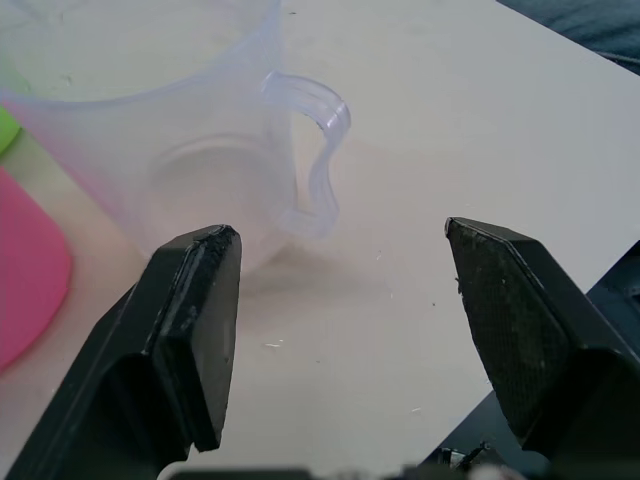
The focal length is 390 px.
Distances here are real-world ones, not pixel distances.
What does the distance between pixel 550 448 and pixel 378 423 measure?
0.10 m

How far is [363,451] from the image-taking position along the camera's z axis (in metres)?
0.15

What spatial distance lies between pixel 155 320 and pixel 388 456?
0.408ft

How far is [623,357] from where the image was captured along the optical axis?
0.05m

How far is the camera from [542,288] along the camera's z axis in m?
0.06

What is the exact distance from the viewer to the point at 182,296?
0.06 m

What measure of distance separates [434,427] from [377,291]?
2.36 inches

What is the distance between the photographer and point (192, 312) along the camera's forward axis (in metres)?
0.06

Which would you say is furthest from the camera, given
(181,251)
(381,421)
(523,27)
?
(523,27)

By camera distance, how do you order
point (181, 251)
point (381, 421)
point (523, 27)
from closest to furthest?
point (181, 251)
point (381, 421)
point (523, 27)

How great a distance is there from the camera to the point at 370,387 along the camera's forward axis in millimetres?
160

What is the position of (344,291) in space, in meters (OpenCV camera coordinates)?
(0.011, 0.026, 0.182)

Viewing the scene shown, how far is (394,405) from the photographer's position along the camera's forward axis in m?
0.16

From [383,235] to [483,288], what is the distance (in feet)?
0.38

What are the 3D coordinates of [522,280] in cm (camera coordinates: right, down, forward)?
(3.4, 0.8, 6.6)

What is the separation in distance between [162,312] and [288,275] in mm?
128

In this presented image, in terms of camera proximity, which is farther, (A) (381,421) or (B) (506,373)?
(A) (381,421)

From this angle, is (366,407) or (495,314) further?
(366,407)

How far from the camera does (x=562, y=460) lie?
62 millimetres

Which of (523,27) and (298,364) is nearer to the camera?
(298,364)

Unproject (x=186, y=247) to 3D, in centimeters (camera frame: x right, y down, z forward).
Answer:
(-2.5, 0.2, 7.3)

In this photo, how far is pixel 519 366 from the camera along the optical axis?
0.07 meters
